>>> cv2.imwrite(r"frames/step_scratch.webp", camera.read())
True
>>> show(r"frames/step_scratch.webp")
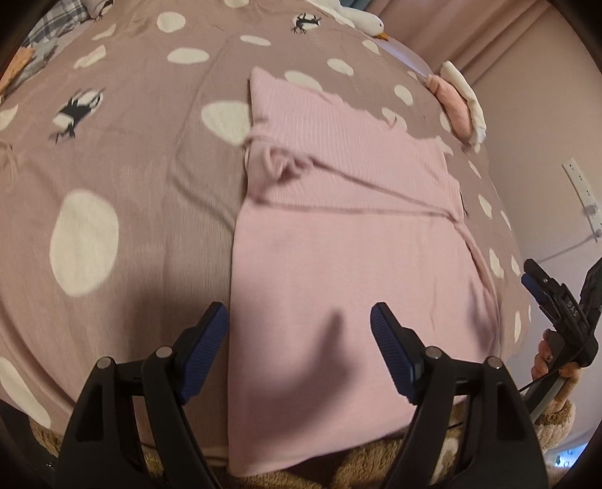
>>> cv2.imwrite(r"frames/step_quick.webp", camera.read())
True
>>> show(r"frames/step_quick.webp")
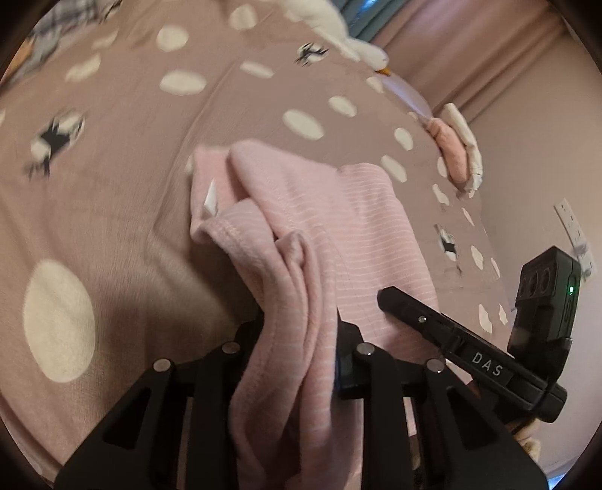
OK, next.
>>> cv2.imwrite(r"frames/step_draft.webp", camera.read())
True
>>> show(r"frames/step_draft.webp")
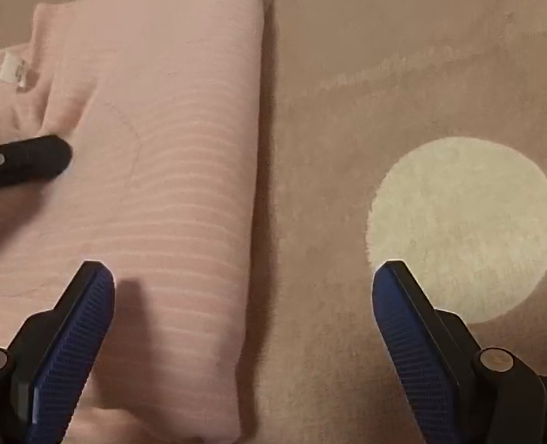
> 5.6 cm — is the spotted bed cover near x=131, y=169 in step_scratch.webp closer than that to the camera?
Nope.
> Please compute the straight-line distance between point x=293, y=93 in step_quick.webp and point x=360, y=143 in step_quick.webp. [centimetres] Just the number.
15.8
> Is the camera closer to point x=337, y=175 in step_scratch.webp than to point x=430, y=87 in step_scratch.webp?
Yep.
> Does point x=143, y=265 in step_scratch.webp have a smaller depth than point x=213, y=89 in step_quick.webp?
Yep.
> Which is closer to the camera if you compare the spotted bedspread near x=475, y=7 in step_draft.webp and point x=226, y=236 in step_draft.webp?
point x=226, y=236 in step_draft.webp
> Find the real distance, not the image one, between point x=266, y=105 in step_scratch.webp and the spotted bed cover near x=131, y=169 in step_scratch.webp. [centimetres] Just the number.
14.1
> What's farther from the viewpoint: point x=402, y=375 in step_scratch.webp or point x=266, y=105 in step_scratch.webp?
point x=266, y=105 in step_scratch.webp
